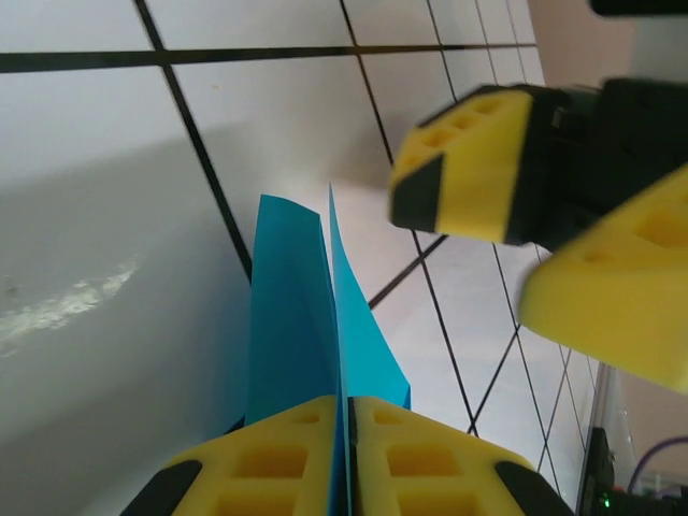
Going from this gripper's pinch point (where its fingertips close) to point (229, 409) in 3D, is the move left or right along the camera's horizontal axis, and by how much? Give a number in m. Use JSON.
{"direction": "left", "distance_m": 0.032}

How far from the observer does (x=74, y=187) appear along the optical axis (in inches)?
3.65

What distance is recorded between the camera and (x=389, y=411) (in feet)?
0.265

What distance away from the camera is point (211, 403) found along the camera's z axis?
11.2cm

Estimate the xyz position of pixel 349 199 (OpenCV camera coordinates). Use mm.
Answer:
(3, -24, 170)

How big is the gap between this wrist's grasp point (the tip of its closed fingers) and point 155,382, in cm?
4.7

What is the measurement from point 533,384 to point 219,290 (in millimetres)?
288

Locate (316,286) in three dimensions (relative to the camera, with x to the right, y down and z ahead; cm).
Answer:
(-0.7, 0.8, 12.4)

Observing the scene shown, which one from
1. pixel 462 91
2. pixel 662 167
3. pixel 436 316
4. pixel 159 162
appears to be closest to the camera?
pixel 159 162

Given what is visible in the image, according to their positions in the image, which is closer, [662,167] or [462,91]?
[662,167]

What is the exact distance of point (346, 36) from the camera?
0.597 ft

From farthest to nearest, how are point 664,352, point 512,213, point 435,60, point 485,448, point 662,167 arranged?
1. point 435,60
2. point 512,213
3. point 662,167
4. point 664,352
5. point 485,448

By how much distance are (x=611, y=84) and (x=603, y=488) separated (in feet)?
1.362

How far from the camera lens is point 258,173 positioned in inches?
5.31

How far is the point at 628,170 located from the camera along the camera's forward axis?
143 millimetres

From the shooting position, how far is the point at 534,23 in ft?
1.729

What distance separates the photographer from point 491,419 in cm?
25.5

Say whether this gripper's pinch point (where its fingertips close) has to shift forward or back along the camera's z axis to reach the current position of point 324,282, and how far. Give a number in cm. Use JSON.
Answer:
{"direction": "forward", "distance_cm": 2.9}

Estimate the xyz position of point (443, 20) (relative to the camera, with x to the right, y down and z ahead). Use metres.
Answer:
(0.065, -0.154, 0.271)

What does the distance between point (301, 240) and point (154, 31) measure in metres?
0.068

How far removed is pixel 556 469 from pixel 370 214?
0.989ft

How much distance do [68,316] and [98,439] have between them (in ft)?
0.089

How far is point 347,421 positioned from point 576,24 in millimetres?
608

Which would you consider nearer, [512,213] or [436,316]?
[512,213]

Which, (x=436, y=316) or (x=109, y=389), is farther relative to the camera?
(x=436, y=316)

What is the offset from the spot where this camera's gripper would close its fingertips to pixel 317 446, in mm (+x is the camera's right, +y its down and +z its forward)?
(-5, -4, -26)

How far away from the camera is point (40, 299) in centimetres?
8.5
